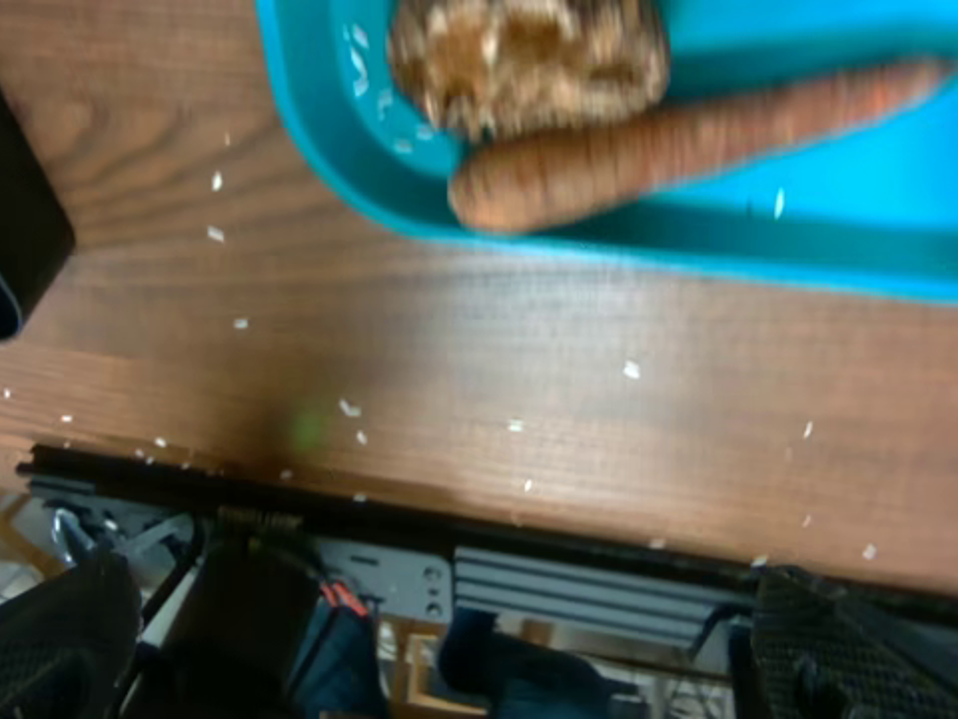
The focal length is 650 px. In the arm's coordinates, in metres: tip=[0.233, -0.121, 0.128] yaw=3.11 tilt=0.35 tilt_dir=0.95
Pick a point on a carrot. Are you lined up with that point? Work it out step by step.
Carrot: at (537, 180)
Going straight down, the gripper lands at: (528, 214)
Offset right in the image: about 0.001 m
Offset up in the image: about 0.010 m
Image right, in the arm's axes = (cos(yaw), sin(yaw)) = (cos(3.11), sin(3.11)) = (-1.000, 0.032)
Image up, in the arm's axes = (-sin(yaw), cos(yaw)) = (-0.032, -1.000)
Move = offset right * image right + offset up * image up = 0.001 * (-1.000, 0.032) + 0.010 * (-0.032, -1.000) = (-0.001, -0.010) m
Goal = tip + move = (0.233, -0.121) + (-0.001, -0.010) = (0.232, -0.131) m
Distance to move = sqrt((-0.001)^2 + (-0.010)^2) = 0.010 m
Lined up (within 0.02 m)? 0.010 < 0.02, so yes
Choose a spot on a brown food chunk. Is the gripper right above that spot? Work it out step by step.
Brown food chunk: at (511, 66)
Going straight down, the gripper lands at: (528, 214)
Offset right in the image: about -0.008 m
Offset up in the image: about 0.037 m
Image right, in the arm's axes = (cos(yaw), sin(yaw)) = (cos(3.11), sin(3.11)) = (-1.000, 0.032)
Image up, in the arm's axes = (-sin(yaw), cos(yaw)) = (-0.032, -1.000)
Move = offset right * image right + offset up * image up = -0.008 * (-1.000, 0.032) + 0.037 * (-0.032, -1.000) = (0.007, -0.037) m
Goal = tip + move = (0.233, -0.121) + (0.007, -0.037) = (0.240, -0.158) m
Distance to move = sqrt(0.007^2 + (-0.037)^2) = 0.038 m
Lined up (within 0.02 m)? 0.038 >= 0.02, so no
